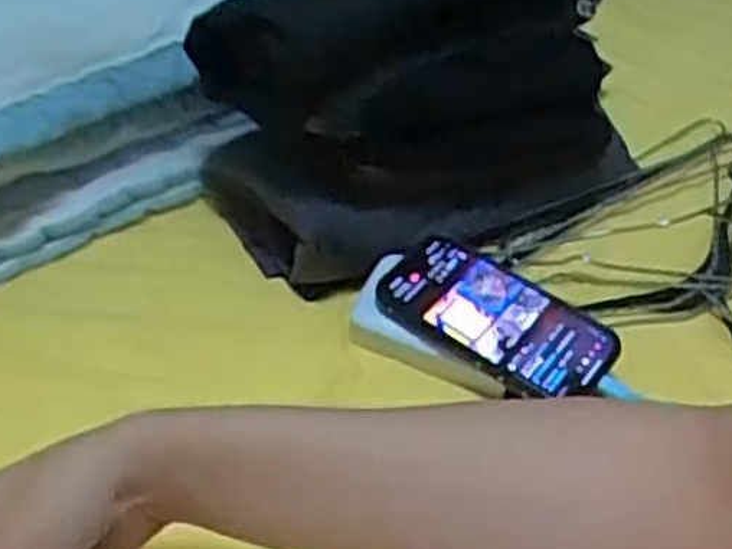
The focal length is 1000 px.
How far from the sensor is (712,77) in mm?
807

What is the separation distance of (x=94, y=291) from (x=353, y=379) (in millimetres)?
175

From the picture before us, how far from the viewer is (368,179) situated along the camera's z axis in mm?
645

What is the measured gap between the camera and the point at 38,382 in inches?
23.92

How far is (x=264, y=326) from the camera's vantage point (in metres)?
0.654

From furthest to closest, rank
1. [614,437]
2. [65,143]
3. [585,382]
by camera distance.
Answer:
[65,143]
[585,382]
[614,437]

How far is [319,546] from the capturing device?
41.2cm

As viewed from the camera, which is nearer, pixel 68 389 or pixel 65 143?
pixel 68 389

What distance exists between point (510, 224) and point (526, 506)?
36.9 centimetres

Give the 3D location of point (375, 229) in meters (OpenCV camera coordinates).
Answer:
(0.007, -0.031, 0.683)

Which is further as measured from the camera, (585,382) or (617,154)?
(617,154)

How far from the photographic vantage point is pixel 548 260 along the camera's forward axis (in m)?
0.679

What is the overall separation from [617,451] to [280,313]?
0.328 metres

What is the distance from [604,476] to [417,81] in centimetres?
31.8

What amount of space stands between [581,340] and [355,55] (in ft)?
0.737

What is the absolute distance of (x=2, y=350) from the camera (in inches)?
24.15

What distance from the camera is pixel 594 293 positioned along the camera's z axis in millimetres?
682

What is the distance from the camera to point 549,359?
1.977 feet

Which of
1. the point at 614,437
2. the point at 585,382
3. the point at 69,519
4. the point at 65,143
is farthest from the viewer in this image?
the point at 65,143

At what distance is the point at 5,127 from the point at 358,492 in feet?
1.198

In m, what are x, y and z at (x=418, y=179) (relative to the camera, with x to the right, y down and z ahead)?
(0.035, -0.063, 0.661)

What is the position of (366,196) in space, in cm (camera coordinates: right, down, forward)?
(0.1, -5.1, 65.9)
